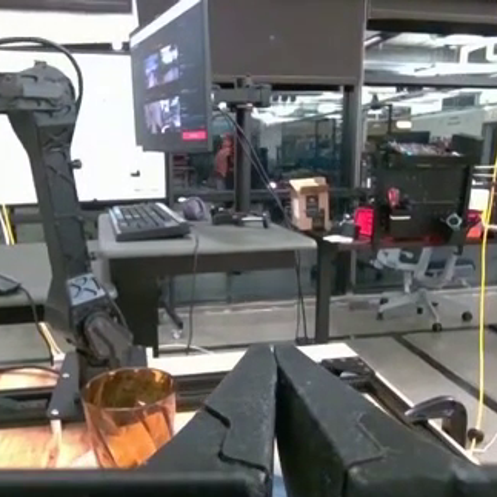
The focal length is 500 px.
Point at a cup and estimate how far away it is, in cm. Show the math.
Position in the image: (130, 394)
Endpoints: (85, 418), (173, 418)
Apparent size = 173 - 85 = 88 px
True size: about 7.9 cm
Depth = focal length * true size / apparent size = 500 * 7.9 / 88 = 44.9 cm
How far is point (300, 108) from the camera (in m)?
3.480
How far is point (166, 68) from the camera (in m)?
1.127
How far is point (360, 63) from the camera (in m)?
3.415
